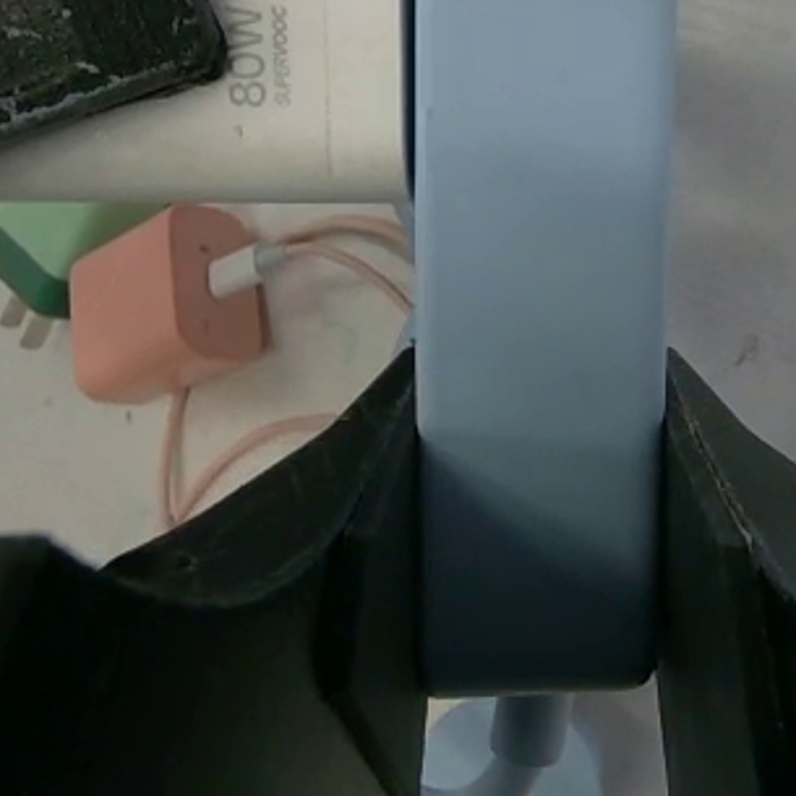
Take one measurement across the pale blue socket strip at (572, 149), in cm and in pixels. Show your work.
Actual size ~ 2.6 cm
Opposite edges: (419, 148), (670, 150)
Apparent size = sqrt((670 - 419)**2 + (150 - 148)**2) = 251 px
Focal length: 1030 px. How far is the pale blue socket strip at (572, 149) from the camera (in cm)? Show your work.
Depth = focal length * actual size / apparent size = 1030 * 2.6 / 251 = 10.7 cm
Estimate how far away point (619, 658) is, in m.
0.11
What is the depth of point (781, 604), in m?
0.06
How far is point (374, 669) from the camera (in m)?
0.09
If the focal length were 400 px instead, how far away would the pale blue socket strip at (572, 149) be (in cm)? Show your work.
Depth = focal length * actual size / apparent size = 400 * 2.6 / 251 = 4.1 cm
